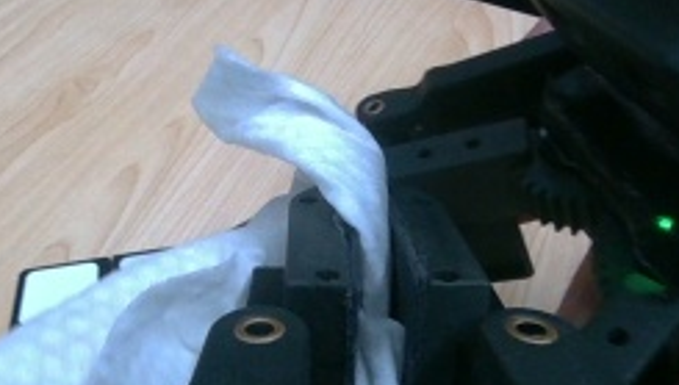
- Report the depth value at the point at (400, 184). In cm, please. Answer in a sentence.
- The camera sees the point at (400, 184) at a depth of 12.7 centimetres.
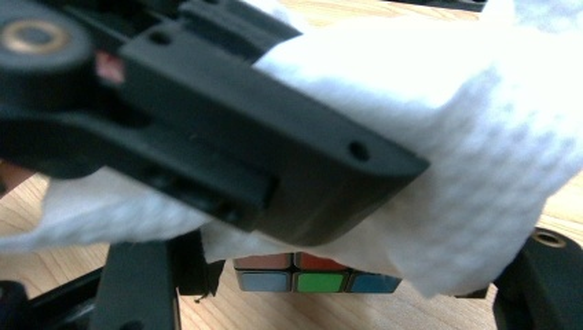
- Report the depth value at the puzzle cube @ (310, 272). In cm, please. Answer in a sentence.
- The camera sees the puzzle cube @ (310, 272) at a depth of 10.4 centimetres.
